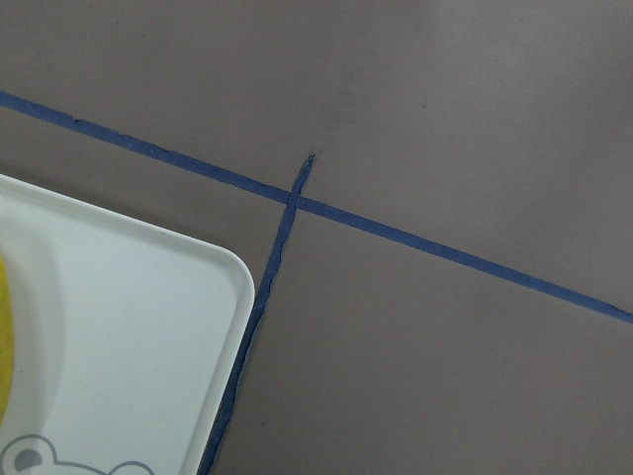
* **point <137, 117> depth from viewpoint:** 33.7 cm
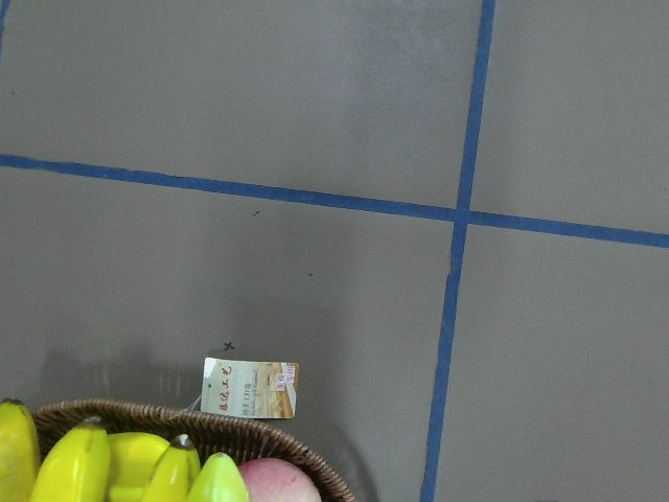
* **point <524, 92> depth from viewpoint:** 37.5 cm
